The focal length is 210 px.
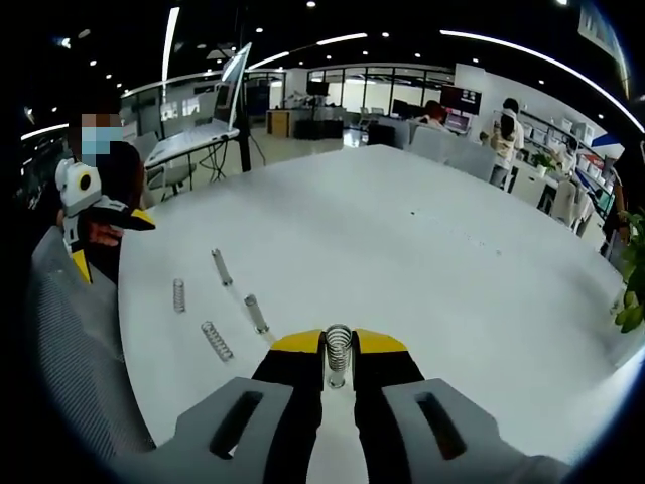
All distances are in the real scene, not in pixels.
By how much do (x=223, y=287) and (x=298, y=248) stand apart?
13.3cm

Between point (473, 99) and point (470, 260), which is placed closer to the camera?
point (470, 260)

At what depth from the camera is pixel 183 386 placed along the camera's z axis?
143 mm

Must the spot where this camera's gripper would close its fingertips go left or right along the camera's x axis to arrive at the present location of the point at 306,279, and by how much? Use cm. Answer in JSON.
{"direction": "left", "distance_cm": 3.5}

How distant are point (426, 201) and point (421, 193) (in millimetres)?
49

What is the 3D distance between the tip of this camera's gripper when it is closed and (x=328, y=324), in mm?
111

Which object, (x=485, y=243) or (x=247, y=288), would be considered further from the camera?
(x=485, y=243)

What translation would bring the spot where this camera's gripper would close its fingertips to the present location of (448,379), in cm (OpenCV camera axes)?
(12.4, 8.9, 4.2)

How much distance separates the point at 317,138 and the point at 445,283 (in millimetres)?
4606

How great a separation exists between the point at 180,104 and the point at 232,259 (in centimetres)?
578.9

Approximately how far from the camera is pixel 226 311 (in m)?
0.232

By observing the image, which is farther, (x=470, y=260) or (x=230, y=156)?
(x=230, y=156)

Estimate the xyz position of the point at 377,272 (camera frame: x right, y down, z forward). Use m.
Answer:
(0.068, 0.048, 0.302)

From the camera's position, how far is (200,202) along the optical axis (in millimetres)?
465

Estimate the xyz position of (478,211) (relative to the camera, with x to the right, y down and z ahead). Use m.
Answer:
(0.422, -0.082, 0.501)

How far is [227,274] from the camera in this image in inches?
10.21

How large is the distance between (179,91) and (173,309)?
5.938 m

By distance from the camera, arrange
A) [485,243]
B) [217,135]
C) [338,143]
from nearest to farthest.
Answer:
1. [485,243]
2. [217,135]
3. [338,143]

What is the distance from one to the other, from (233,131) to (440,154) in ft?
3.118

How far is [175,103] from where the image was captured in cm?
337.5

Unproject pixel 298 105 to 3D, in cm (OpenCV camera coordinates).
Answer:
(-75.2, -323.6, 438.7)

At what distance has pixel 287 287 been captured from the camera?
10.68 inches

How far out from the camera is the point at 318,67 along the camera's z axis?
4520 mm

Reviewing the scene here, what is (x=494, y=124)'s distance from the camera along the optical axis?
1584 millimetres

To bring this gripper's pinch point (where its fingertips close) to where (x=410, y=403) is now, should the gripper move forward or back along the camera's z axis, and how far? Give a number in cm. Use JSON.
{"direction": "back", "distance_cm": 8.0}

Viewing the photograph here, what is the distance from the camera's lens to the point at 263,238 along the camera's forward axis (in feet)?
1.165

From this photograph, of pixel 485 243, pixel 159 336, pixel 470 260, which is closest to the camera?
pixel 159 336
